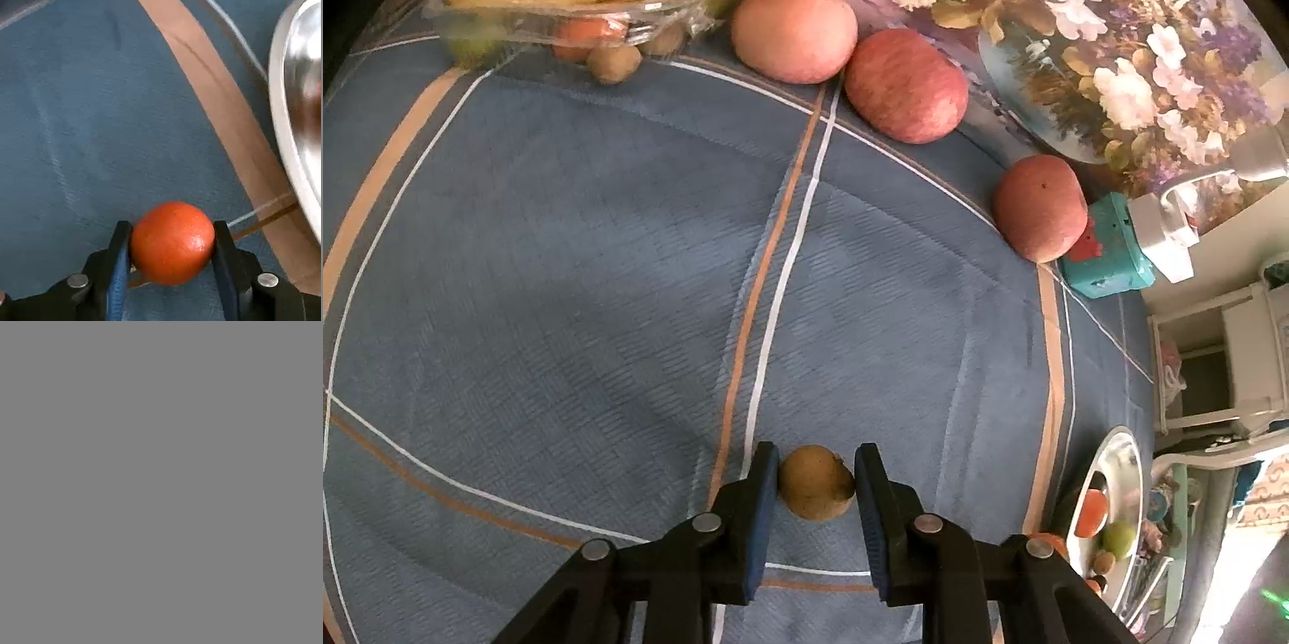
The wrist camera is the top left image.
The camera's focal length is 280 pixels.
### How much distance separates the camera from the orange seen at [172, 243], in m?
0.104 meters

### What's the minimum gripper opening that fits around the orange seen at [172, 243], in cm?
3.7 centimeters

